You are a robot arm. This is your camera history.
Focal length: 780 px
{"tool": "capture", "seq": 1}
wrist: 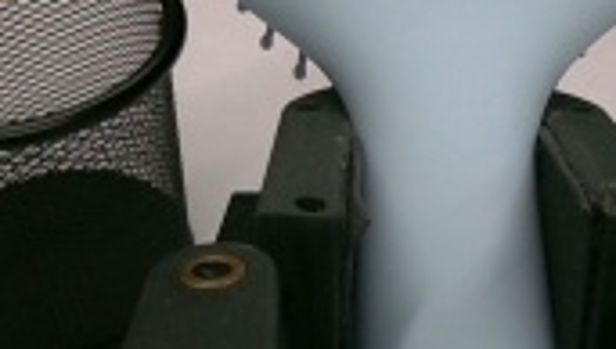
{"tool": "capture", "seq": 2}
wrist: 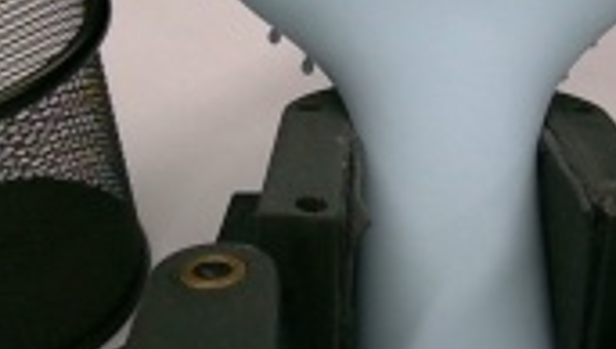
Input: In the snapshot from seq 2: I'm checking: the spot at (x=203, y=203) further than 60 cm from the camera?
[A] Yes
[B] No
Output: [B]
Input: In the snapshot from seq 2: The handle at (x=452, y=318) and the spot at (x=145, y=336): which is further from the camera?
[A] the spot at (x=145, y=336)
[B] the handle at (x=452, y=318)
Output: [B]
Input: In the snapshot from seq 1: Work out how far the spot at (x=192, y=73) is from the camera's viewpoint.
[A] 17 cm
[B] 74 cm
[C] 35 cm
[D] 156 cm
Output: [C]
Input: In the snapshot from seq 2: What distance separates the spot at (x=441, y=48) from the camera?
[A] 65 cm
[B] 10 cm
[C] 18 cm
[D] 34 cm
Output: [B]
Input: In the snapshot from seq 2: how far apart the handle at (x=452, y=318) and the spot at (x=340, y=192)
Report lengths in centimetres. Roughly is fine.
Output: 2 cm.
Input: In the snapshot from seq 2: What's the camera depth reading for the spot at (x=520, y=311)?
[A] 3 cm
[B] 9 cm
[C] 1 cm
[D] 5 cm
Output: [B]
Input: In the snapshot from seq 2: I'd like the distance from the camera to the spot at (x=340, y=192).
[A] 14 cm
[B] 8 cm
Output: [B]
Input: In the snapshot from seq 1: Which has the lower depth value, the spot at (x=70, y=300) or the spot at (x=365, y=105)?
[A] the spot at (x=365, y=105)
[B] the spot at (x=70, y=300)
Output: [A]
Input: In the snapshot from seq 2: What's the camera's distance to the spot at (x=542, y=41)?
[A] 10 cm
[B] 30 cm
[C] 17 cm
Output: [A]
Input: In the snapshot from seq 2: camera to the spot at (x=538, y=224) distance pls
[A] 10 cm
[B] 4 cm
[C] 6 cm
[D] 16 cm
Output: [A]
